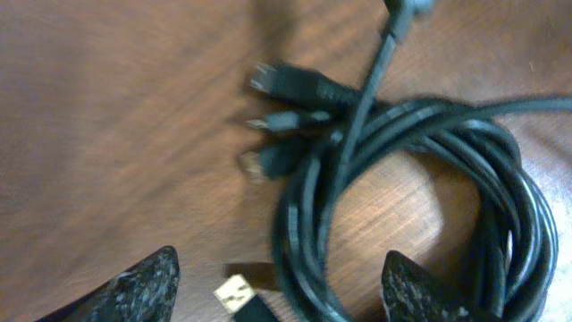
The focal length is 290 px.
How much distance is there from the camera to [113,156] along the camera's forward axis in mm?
134

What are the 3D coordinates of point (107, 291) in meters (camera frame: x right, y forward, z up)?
(-0.040, 0.064, -0.029)

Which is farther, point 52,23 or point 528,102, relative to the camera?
point 52,23

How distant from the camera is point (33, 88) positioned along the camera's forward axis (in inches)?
5.32

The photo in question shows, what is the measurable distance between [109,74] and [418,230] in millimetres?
160

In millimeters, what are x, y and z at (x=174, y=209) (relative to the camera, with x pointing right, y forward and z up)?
(-51, 133, -22)

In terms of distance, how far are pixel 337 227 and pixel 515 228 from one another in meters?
0.072

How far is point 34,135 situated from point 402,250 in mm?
179

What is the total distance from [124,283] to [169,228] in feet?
0.223

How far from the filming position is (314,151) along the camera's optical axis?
0.371 ft

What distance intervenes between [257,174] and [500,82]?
119mm

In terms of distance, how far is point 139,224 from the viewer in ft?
0.437

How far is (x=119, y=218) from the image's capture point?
0.133 m

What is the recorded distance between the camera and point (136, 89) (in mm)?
134

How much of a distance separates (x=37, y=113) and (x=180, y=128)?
0.069 metres

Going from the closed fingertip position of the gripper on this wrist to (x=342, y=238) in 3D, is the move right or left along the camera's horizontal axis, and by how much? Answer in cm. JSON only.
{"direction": "right", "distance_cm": 2.6}

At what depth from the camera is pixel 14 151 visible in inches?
5.31

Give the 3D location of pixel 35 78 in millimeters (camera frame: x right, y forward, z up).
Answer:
(-118, 135, 39)

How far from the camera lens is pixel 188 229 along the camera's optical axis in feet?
0.436

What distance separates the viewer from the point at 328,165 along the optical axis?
0.361ft

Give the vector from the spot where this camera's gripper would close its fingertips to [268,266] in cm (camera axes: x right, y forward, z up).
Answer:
(-0.7, 3.7, -1.4)

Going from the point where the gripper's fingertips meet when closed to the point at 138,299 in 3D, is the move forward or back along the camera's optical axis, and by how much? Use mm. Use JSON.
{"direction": "back", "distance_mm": 24}

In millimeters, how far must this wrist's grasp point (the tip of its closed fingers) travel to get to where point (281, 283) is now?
29
